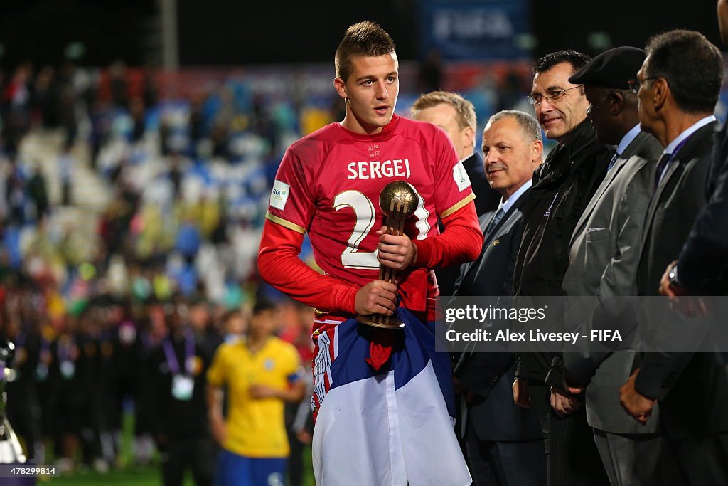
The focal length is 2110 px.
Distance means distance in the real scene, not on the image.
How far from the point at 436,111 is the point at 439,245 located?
2963mm

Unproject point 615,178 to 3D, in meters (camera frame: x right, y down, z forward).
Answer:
(0.88, -0.23, 7.41)

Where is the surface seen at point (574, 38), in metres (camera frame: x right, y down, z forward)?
(4.87, -4.72, 48.69)

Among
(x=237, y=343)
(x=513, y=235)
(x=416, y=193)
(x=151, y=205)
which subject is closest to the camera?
(x=416, y=193)

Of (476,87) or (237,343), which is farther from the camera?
(476,87)

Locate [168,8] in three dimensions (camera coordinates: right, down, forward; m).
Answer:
(-5.23, -6.29, 56.44)

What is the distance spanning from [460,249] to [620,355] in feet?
2.21

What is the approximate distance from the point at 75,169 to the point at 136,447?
68.3 feet

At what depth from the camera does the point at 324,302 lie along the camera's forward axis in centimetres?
727

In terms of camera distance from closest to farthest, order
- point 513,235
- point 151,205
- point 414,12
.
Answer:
point 513,235 → point 151,205 → point 414,12

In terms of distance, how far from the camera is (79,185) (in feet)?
156

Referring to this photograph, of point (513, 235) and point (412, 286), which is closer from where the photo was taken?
point (412, 286)

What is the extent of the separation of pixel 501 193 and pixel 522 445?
1.39 meters

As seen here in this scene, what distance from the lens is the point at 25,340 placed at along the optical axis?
3041 cm

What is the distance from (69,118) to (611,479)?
136ft

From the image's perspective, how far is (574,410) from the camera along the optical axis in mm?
7551

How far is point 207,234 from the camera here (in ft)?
139

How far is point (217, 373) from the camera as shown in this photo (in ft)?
59.9

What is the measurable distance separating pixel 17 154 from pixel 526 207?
127 ft

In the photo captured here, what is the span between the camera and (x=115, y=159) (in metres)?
47.3

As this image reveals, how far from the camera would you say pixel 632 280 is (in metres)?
6.87

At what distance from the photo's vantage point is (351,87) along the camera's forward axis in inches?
295

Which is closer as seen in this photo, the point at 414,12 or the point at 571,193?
the point at 571,193
